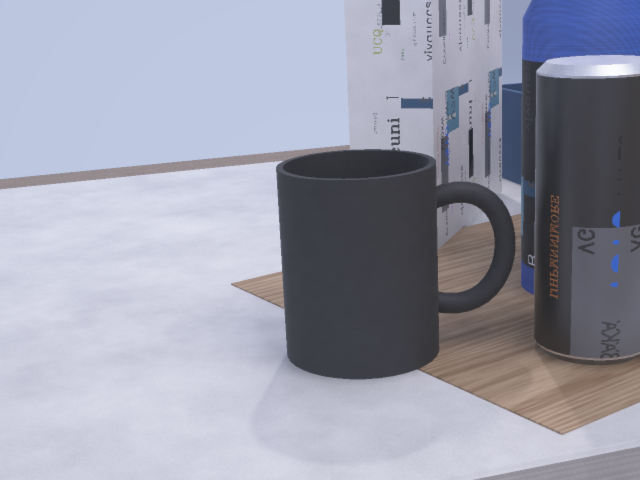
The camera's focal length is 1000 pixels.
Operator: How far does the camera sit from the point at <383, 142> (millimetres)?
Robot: 630 mm.
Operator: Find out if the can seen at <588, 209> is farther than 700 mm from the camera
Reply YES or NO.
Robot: NO.
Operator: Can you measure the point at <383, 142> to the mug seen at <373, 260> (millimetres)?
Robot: 211 mm.
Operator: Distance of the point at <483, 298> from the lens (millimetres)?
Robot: 469 mm.
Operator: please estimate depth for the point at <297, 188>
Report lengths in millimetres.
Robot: 435 mm.
